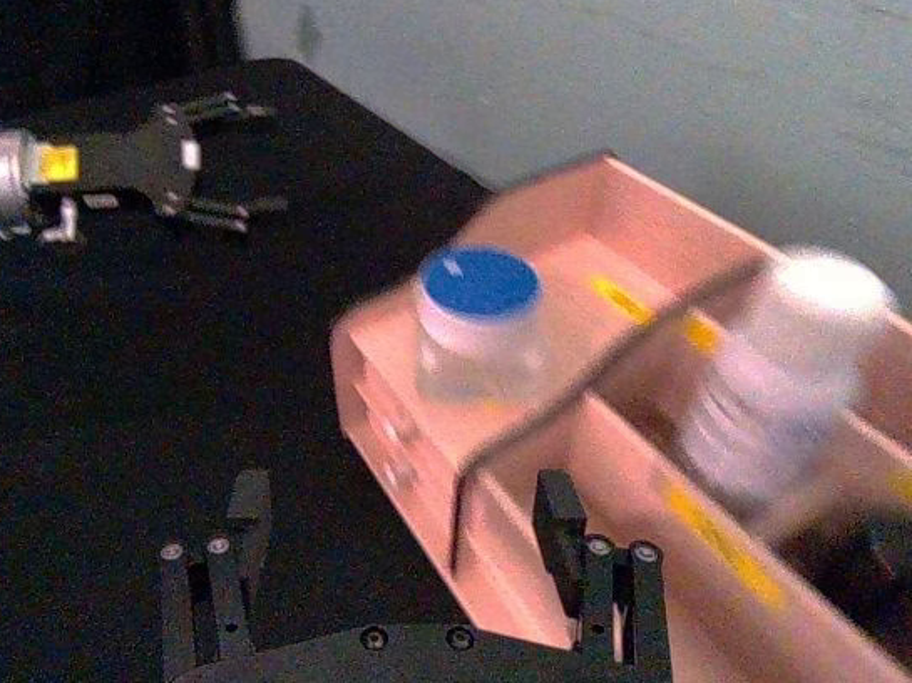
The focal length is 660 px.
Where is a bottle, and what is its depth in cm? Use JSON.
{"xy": [780, 382], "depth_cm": 21.5}
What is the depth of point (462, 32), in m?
0.575
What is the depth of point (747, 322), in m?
0.226
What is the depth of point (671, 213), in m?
0.351
